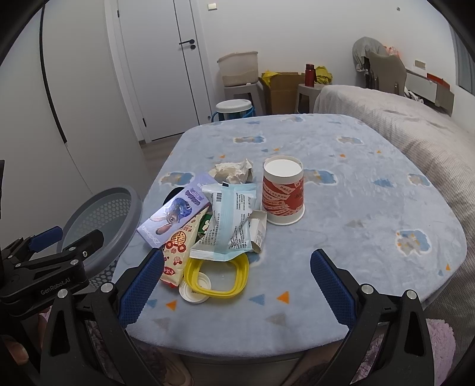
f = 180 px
When the red-and-cream snack packet at [181, 252] and the upside-down red-and-white paper cup are slid together sideways, which edge of the red-and-cream snack packet at [181, 252] makes contact, right or left? right
If we want the upside-down red-and-white paper cup and the red-and-cream snack packet at [181, 252] less likely to touch, which way should the red-and-cream snack packet at [181, 252] be nudged sideways in the picture, left or right? left
